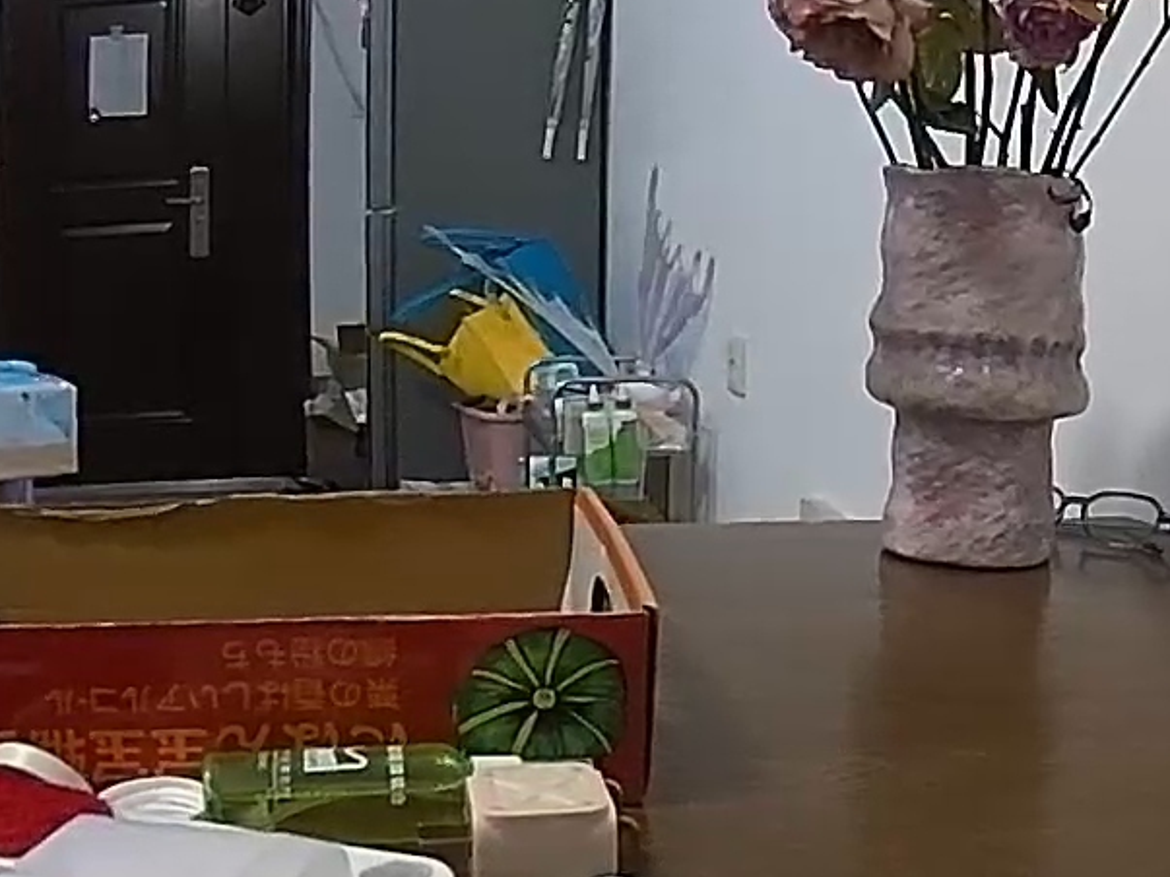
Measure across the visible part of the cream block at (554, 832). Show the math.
True span ≈ 4.3 cm
Opposite edges: (469, 838), (617, 828)
Span in the image = √((617 − 469)² + (838 − 828)²) = 148 px
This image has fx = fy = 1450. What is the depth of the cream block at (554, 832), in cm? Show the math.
Distance from the camera = focal length × true span / span in the image = 1450 × 4.3 / 148 = 42.1 cm
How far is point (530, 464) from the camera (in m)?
2.71
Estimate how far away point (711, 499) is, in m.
2.32
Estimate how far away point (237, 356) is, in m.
4.80
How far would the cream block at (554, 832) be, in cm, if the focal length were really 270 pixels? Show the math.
Distance from the camera = focal length × true span / span in the image = 270 × 4.3 / 148 = 7.8 cm
